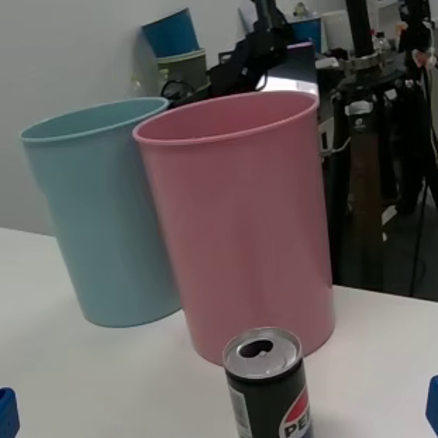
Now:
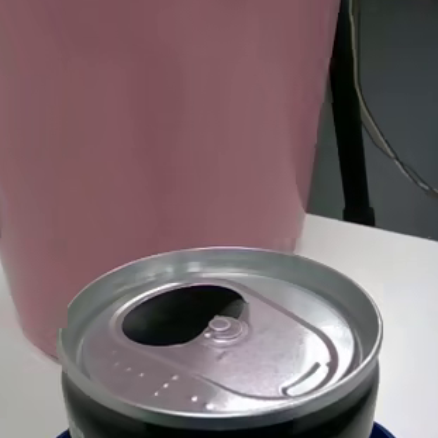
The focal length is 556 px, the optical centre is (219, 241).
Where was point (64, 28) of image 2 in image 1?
[200, 221]
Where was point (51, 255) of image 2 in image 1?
[202, 305]
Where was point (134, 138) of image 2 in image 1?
[227, 256]
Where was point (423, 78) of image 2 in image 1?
out of view
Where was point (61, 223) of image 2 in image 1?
[204, 290]
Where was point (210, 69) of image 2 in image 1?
[252, 229]
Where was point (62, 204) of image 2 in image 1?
[204, 282]
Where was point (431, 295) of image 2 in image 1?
[415, 330]
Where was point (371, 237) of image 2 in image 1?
[391, 300]
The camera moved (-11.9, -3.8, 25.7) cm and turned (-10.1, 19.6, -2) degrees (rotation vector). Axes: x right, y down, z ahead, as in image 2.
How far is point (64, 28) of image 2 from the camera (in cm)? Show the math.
In image 1: (200, 221)
Lens distortion: small
Corrected for the turn = (200, 221) rotated by (10.1, -19.6, 2) degrees = (-1, 111)
Shift in y = 111 - 28 = 83 px
Pixels from centre = 111 - 241 = -130 px
Depth = (focal length * move down - pixels from centre * move ahead) / shift = (556 * (-3.8) - (-130) * 25.7) / 83 = (-2112.8 - (-3341)) / 83 = 1228.2 / 83 = 14.8 cm
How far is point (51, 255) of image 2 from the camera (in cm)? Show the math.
In image 1: (202, 305)
Lens distortion: small
Corrected for the turn = (202, 305) rotated by (10.1, -19.6, 2) degrees = (1, 203)
Shift in y = 203 - 255 = -52 px
Pixels from centre = 203 - 241 = -38 px
Depth = (focal length * move down - pixels from centre * move ahead) / shift = (556 * (-3.8) - (-38) * 25.7) / (-52) = (-2112.8 - (-976.6)) / (-52) = -1136.2 / (-52) = 21.9 cm
